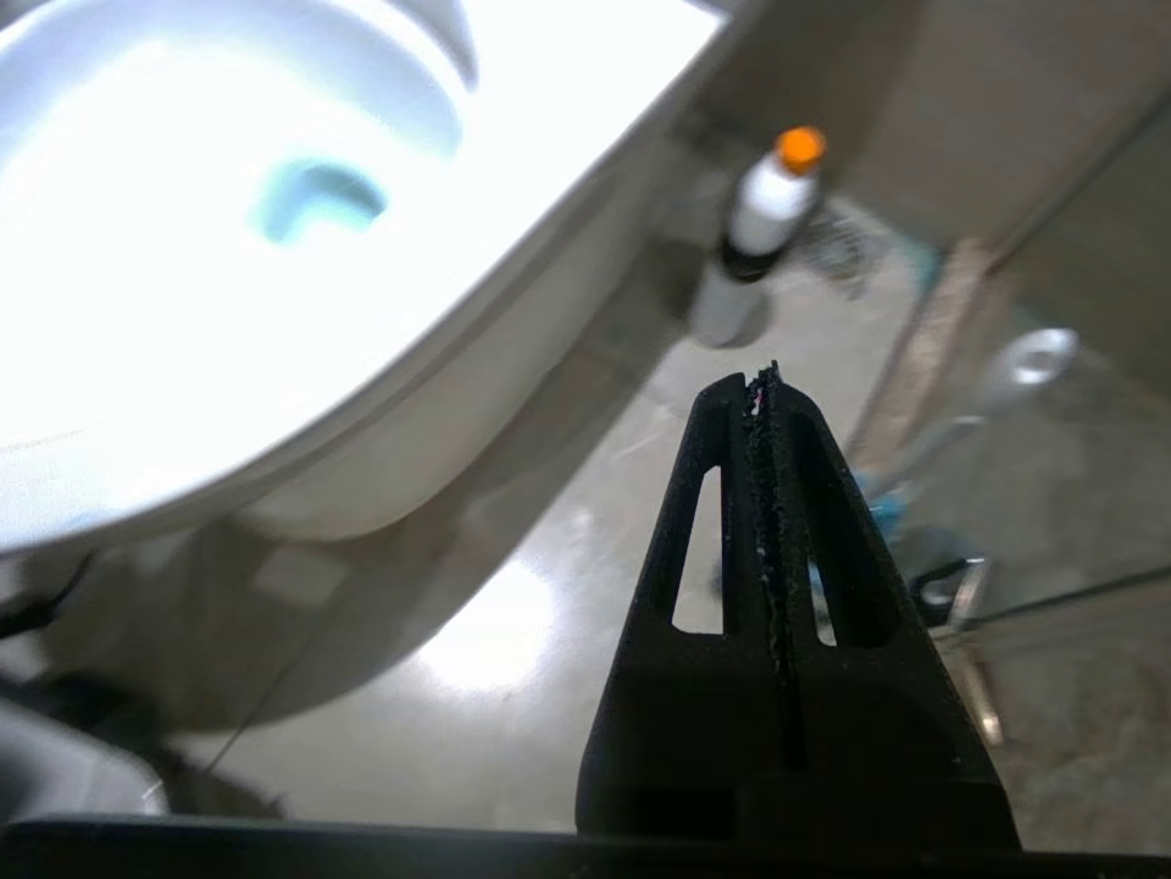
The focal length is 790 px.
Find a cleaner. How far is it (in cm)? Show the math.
Position in the image: (777, 191)
Edge pixels: (728, 218), (784, 249)
Apparent span = sqrt((784 - 728)^2 + (249 - 218)^2) = 64 px
Real span: about 5.5 cm
Distance = focal length * real span / apparent span = 790 * 5.5 / 64 = 67.9 cm
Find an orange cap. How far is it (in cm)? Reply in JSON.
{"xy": [799, 144], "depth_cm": 61.2}
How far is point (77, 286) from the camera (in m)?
0.454
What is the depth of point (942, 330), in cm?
87.0
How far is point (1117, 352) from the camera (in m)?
0.889
